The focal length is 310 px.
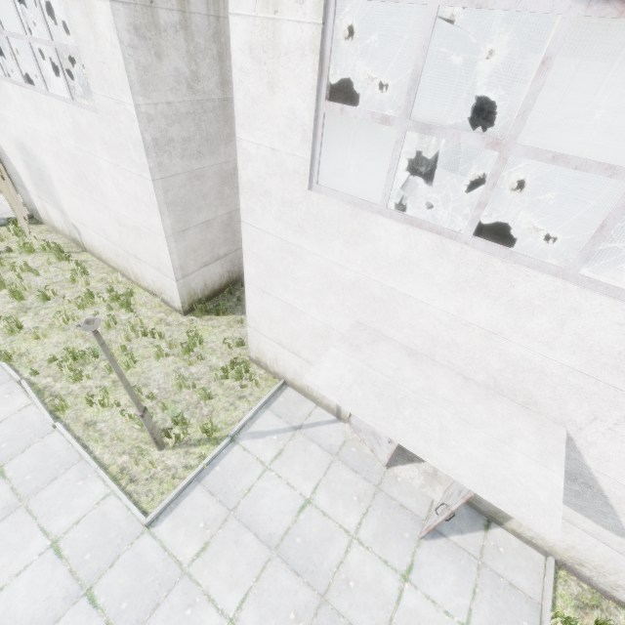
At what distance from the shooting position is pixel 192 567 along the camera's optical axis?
16.6 ft

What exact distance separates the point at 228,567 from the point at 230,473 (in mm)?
1483

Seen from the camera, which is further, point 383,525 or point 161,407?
point 161,407

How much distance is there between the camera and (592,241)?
3.05 metres

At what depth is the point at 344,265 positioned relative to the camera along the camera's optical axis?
4.87m

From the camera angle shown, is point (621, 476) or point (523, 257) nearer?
point (523, 257)

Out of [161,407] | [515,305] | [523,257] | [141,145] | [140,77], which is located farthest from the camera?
[161,407]

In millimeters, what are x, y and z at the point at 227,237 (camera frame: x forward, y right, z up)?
(9312, -2546, 2226)

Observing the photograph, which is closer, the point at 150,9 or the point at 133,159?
the point at 150,9

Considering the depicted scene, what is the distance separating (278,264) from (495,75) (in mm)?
16423

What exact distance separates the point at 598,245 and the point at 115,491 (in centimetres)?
785

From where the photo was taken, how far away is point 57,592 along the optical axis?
4691 mm

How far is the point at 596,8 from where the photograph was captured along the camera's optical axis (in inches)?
92.4

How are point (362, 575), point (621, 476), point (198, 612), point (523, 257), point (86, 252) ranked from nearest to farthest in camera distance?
point (523, 257) < point (621, 476) < point (198, 612) < point (362, 575) < point (86, 252)

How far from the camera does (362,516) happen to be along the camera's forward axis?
583cm

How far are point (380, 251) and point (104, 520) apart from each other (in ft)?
21.1

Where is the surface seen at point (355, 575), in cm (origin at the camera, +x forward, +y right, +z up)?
(517, 72, -436)

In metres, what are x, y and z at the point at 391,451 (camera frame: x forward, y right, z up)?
(6.03, 1.52, -2.69)

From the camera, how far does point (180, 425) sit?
21.6ft

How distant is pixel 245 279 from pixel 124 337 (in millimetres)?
4183

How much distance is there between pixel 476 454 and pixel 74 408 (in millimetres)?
7828

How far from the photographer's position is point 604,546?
476 centimetres

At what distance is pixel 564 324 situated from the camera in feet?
11.5
